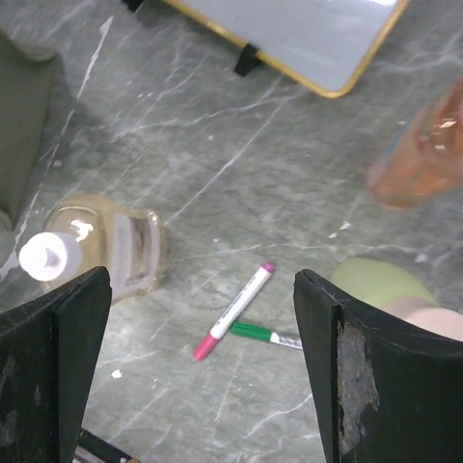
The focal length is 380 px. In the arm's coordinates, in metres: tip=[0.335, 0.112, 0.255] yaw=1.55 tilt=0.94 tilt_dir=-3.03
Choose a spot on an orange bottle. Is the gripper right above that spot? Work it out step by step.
Orange bottle: at (461, 139)
Spot straight below the gripper: (254, 255)
Offset right in the picture ≈ 0.126 m
Offset up in the picture ≈ 0.070 m
Picture right, in the arm's axes = (cos(yaw), sin(yaw)) = (cos(1.55), sin(1.55)) = (0.021, 1.000)
Picture up, in the arm's axes = (-sin(yaw), cos(yaw)) = (-1.000, 0.021)
Move = offset right × picture right + offset up × picture up = 0.126 × (0.021, 1.000) + 0.070 × (-1.000, 0.021) = (-0.067, 0.127) m
Goal = tip + move = (0.335, 0.112) + (-0.067, 0.127) = (0.268, 0.239) m
Distance to move = √((-0.067)² + 0.127²) = 0.144 m
Lined up (within 0.02 m)? 0.144 ≥ 0.02, so no
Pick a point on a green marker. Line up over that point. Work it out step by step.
Green marker: at (253, 332)
Spot straight below the gripper: (254, 255)
Offset right in the picture ≈ 0.000 m
Offset up in the picture ≈ -0.076 m
Picture right, in the arm's axes = (cos(yaw), sin(yaw)) = (cos(1.55), sin(1.55)) = (0.021, 1.000)
Picture up, in the arm's axes = (-sin(yaw), cos(yaw)) = (-1.000, 0.021)
Move = offset right × picture right + offset up × picture up = 0.000 × (0.021, 1.000) + (-0.076) × (-1.000, 0.021) = (0.076, -0.002) m
Goal = tip + move = (0.335, 0.112) + (0.076, -0.002) = (0.411, 0.110) m
Distance to move = √(0.076² + (-0.002)²) = 0.076 m
Lined up before the move (within 0.02 m)? 0.076 ≥ 0.02, so no
